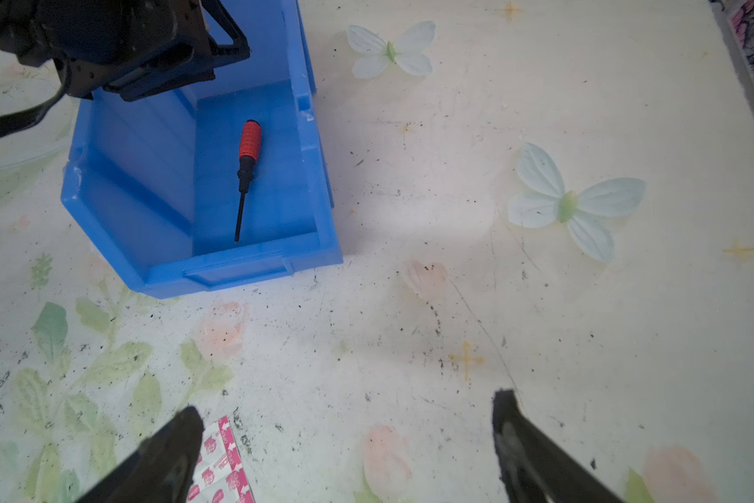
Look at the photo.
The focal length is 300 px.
(1) Lateral shift needed to align the end effector with the blue bin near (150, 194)? [cm] Round it.
Solution: left by 15
(2) Lateral shift needed to align the end effector with the screwdriver? [cm] Round it.
Solution: left by 9
(3) How much reach is still needed along the approach axis to get level with the screwdriver? [cm] Round it. Number only.
Solution: 25
(4) If the hand keeps moving straight where it points, how far until the fingertips are level with the blue bin? [cm] Round it. Number only.
Solution: 17
